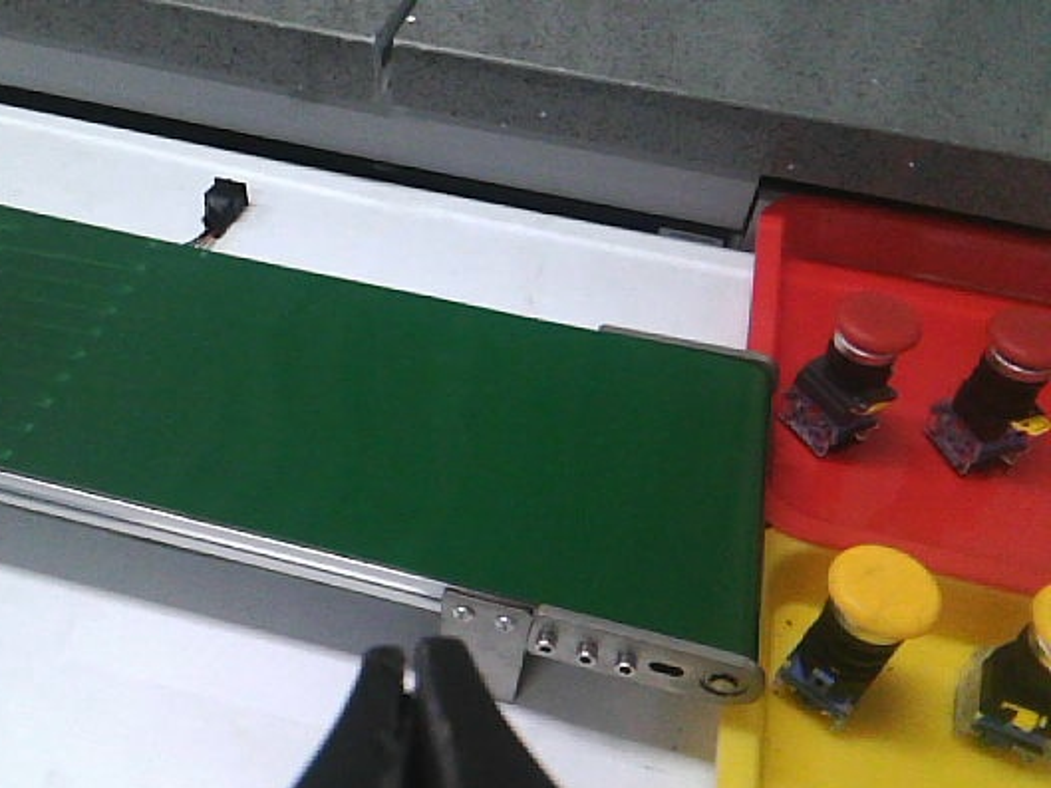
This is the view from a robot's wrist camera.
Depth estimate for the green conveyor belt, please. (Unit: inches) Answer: Approximately 15.4in
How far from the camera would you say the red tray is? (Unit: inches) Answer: Approximately 17.8in
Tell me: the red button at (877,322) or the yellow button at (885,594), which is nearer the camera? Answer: The yellow button
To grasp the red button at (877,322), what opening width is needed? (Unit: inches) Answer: Approximately 1.4in
